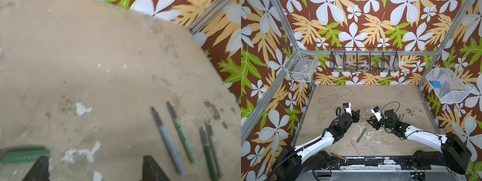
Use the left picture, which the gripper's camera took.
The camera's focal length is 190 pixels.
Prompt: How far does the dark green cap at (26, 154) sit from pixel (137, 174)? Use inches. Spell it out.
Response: seven inches

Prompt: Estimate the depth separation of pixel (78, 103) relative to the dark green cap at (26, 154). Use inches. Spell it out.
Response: four inches

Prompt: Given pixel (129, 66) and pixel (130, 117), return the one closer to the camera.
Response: pixel (130, 117)

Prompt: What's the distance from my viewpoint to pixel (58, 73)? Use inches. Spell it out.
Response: thirteen inches

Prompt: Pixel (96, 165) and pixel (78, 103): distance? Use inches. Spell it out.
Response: four inches

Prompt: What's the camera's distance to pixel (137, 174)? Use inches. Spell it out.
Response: thirteen inches

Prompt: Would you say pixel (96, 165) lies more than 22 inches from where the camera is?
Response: no

